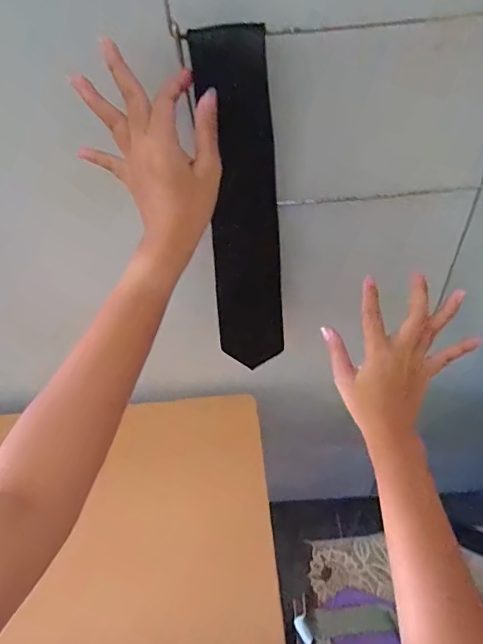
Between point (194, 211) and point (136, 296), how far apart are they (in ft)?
0.24

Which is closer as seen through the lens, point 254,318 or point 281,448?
point 254,318

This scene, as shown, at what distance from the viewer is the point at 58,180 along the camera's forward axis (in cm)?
73.2

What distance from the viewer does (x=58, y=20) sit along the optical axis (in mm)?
603

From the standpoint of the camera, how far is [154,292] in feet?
1.04

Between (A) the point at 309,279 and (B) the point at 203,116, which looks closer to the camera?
(B) the point at 203,116

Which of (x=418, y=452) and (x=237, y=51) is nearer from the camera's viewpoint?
(x=237, y=51)

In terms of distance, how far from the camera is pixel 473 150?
415mm

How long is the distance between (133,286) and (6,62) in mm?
448

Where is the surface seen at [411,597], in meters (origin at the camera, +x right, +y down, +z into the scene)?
(0.119, 0.194, 0.307)

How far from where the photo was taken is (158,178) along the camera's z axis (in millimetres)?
308

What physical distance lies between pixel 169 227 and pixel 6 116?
45.2cm

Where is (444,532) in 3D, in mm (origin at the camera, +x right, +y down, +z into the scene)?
(151, 156, 324)

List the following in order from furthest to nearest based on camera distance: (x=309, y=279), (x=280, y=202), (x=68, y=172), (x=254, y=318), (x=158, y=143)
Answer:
(x=68, y=172) → (x=309, y=279) → (x=254, y=318) → (x=280, y=202) → (x=158, y=143)

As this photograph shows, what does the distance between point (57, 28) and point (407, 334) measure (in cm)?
61.8

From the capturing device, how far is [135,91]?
12.23 inches

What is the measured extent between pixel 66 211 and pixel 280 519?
0.88 meters

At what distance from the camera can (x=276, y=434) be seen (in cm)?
97.7

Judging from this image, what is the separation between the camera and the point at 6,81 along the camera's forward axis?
0.57m

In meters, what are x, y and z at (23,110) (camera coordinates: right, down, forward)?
(-0.308, -0.299, 0.618)

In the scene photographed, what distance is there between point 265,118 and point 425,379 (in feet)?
0.85

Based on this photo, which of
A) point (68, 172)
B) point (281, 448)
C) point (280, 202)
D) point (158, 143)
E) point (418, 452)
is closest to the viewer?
point (158, 143)

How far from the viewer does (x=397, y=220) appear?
51.9 cm
